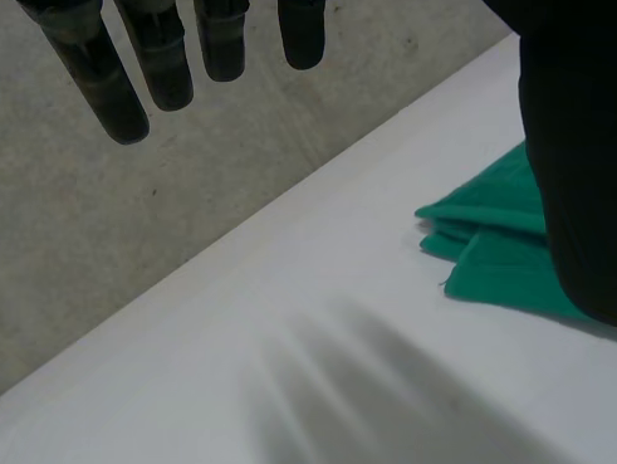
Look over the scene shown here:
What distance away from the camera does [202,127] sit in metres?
0.656

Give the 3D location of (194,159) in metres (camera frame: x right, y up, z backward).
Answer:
(-0.151, 0.096, -0.658)

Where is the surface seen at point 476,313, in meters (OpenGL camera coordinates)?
(0.087, -0.042, -0.251)

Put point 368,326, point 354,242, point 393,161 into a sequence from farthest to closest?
point 393,161 > point 354,242 > point 368,326

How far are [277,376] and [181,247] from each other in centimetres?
40.6

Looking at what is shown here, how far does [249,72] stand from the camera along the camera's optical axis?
2.173 feet

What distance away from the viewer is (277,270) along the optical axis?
45.0 cm

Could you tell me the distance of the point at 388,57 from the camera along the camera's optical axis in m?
0.722

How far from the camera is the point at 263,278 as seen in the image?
45.5 centimetres

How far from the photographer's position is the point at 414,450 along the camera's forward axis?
0.199 metres

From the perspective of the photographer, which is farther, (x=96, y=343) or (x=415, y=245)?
(x=96, y=343)

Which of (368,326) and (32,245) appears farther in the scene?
(32,245)

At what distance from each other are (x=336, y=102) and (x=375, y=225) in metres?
0.345

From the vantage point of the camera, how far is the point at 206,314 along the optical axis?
458mm

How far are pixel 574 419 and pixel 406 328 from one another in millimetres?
106

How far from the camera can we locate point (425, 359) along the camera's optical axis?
0.242 m

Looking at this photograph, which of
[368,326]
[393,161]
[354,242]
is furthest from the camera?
[393,161]

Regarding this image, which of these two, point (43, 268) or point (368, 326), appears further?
point (43, 268)

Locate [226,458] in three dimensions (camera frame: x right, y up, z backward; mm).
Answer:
(-44, -122, -260)

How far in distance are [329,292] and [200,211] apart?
14.21 inches

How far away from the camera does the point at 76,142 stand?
611mm

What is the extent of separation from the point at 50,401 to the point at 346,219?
35.1 centimetres

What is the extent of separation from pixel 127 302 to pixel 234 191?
0.206 m
